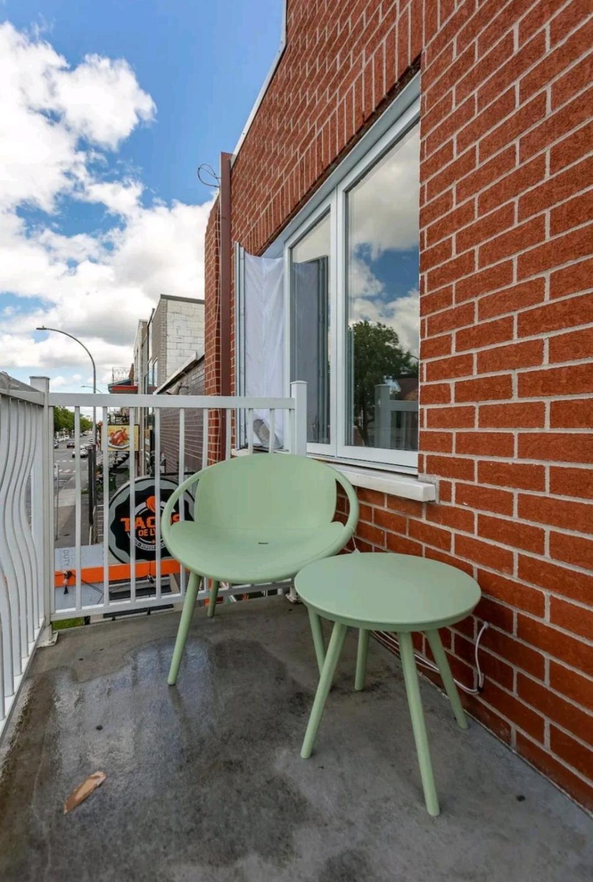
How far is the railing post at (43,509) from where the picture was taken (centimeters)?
175.3 cm
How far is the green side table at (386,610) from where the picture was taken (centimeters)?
110.7 cm
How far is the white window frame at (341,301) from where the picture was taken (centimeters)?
216.7 cm
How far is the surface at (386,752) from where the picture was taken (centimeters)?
123.7 cm
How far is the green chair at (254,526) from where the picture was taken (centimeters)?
182.9 cm
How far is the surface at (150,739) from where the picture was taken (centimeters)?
128.1 cm
